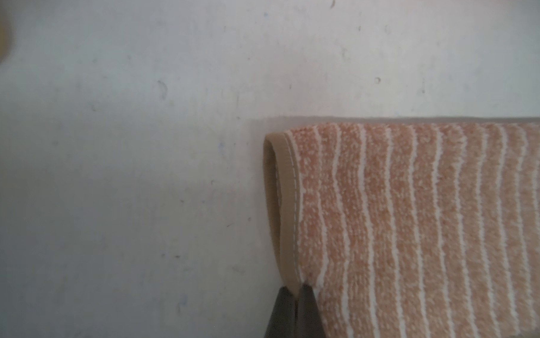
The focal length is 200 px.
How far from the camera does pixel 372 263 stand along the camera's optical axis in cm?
9.2

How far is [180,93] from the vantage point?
0.09m

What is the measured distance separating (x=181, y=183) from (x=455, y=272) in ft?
0.45

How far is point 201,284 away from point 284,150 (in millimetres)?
68

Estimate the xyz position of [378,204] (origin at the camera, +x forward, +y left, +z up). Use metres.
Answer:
(0.095, -0.052, -0.016)

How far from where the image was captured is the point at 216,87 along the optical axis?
9.6 centimetres

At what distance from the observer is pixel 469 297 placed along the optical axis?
3.86 inches

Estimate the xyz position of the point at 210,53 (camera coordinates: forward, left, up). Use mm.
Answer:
(97, 29, 52)

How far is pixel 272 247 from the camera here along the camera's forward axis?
0.10 metres

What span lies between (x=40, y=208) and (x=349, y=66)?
0.507 feet

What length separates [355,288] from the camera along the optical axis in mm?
89

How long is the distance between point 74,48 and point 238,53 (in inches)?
2.79

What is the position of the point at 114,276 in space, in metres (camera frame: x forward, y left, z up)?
(0.084, 0.065, -0.042)

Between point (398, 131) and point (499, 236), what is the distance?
0.08 metres

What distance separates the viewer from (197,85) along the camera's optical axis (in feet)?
0.31

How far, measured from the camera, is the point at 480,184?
0.344ft

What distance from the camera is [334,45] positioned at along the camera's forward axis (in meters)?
0.11

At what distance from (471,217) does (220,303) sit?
132 millimetres
